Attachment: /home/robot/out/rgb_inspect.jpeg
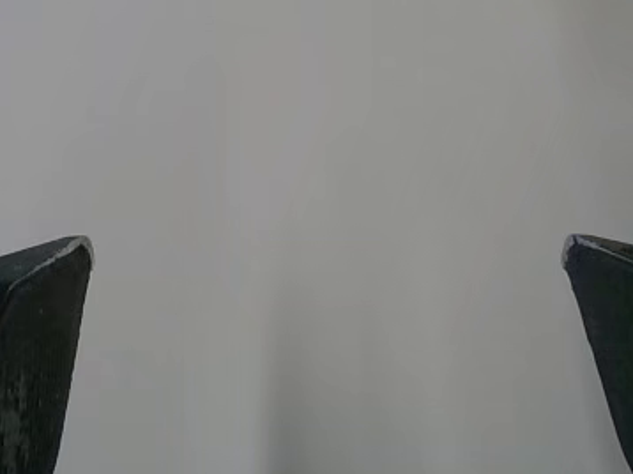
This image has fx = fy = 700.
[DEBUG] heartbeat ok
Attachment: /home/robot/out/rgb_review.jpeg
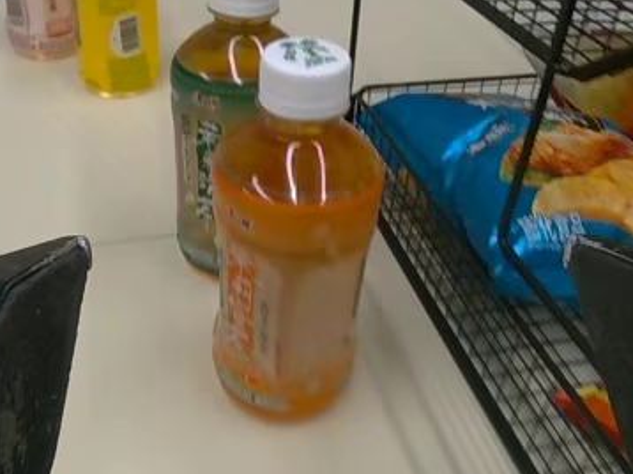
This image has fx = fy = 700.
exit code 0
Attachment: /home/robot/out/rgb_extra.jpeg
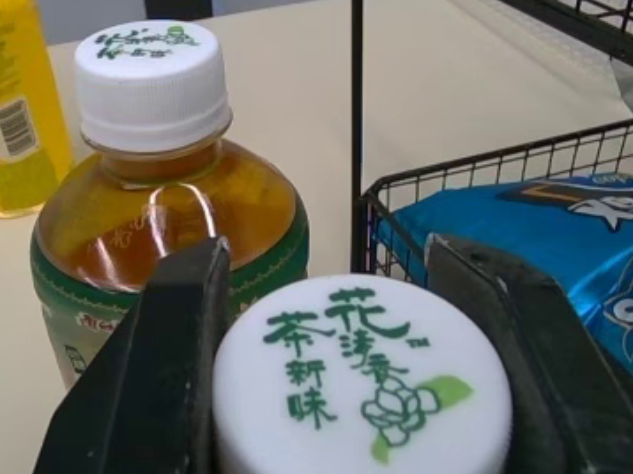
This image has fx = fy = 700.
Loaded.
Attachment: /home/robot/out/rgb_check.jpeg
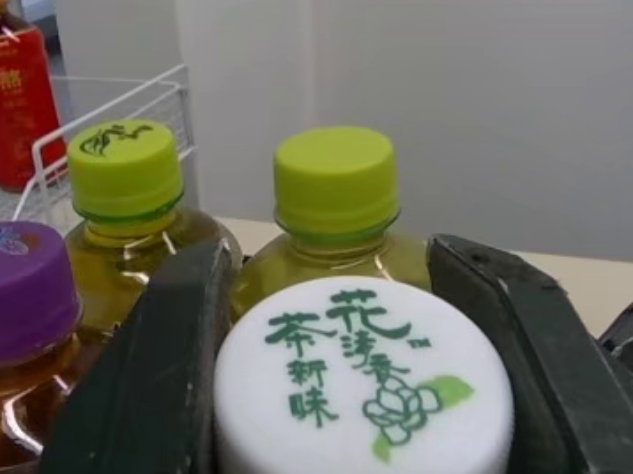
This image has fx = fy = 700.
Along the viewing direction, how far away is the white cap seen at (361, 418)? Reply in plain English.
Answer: Depth: 0.068 meters.
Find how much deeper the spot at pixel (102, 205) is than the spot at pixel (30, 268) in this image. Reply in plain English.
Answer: by 0.049 meters
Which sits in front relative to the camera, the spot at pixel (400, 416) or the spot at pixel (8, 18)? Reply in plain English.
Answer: The spot at pixel (400, 416), I think.
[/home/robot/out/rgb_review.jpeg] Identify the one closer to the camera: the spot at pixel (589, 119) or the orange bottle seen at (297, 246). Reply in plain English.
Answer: The orange bottle seen at (297, 246).
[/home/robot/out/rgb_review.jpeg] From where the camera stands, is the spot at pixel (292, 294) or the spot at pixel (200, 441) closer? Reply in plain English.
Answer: That would be the spot at pixel (292, 294).
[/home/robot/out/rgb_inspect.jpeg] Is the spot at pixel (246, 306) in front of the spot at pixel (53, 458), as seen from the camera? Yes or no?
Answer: No
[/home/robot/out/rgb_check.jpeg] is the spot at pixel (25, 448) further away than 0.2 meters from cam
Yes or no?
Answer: No
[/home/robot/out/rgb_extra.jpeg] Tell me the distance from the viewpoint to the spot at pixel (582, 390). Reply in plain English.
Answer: 0.065 meters, roughly.
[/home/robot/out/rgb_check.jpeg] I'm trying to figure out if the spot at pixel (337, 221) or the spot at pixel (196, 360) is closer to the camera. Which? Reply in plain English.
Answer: The spot at pixel (196, 360) is in front.
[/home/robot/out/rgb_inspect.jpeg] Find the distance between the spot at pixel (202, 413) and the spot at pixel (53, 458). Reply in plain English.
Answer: approx 0.105 meters
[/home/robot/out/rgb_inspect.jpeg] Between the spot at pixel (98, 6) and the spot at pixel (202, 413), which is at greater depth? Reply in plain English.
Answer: My answer is the spot at pixel (98, 6).
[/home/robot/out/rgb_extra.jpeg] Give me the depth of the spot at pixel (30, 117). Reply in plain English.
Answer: It's 0.316 meters away.
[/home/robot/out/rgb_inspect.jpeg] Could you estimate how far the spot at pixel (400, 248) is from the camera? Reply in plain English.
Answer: 0.199 meters.
